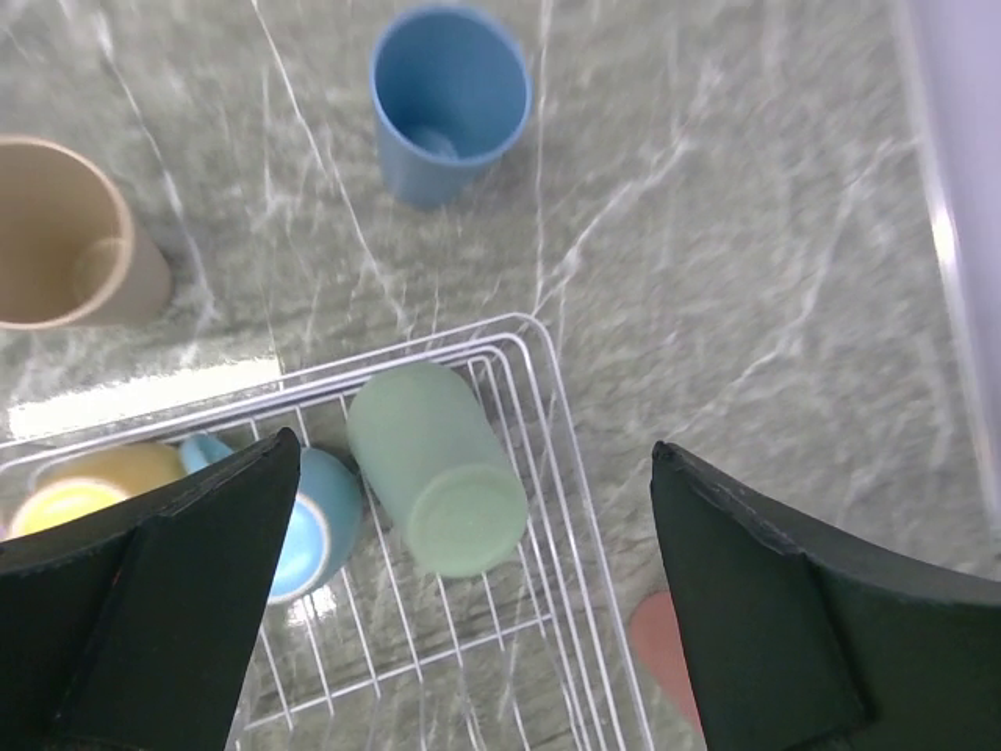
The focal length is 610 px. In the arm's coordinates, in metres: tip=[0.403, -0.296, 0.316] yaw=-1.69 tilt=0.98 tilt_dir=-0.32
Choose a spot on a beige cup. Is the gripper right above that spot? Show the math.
Beige cup: at (63, 235)
Where the gripper would land: (392, 434)
Offset right in the image ≈ -0.186 m
Offset up in the image ≈ 0.113 m
Image right, in the arm's axes = (cos(yaw), sin(yaw)) = (cos(-1.69), sin(-1.69)) = (-0.119, -0.993)
Image up, in the arm's axes = (-sin(yaw), cos(yaw)) = (0.993, -0.119)
Move = offset right × image right + offset up × image up = -0.186 × (-0.119, -0.993) + 0.113 × (0.993, -0.119) = (0.134, 0.171) m
New position = tip + move = (0.403, -0.296) + (0.134, 0.171) = (0.537, -0.125) m
Length of the move = √(0.134² + 0.171²) = 0.217 m
Lined up (within 0.02 m)? 0.217 ≥ 0.02, so no
